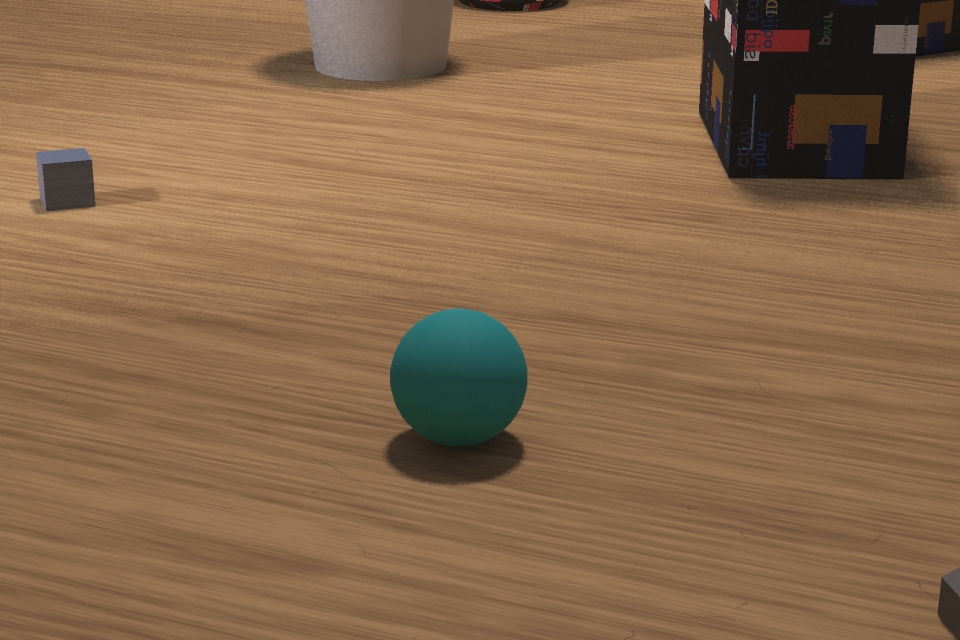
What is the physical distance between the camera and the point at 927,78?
0.780m

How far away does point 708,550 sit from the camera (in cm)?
36.1

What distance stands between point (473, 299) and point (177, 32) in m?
0.420

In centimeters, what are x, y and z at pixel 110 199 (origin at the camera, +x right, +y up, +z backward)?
(-12.9, 4.2, -59.7)

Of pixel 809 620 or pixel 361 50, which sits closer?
pixel 809 620

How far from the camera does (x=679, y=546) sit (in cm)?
36.3

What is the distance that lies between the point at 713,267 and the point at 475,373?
0.162m

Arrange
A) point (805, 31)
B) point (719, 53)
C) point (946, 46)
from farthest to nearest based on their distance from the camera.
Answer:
point (946, 46), point (719, 53), point (805, 31)

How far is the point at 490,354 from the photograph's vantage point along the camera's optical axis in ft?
1.289

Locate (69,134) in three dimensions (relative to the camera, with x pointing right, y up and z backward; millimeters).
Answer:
(-163, 74, -679)

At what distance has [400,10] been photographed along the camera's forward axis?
2.481ft

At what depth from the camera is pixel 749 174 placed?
0.624 meters

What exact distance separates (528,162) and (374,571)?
12.40 inches

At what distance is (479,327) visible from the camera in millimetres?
396

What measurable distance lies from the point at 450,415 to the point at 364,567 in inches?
2.02

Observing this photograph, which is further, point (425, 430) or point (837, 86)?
point (837, 86)

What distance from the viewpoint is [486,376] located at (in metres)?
0.391

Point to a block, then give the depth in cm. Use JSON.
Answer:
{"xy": [65, 179], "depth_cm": 58.2}
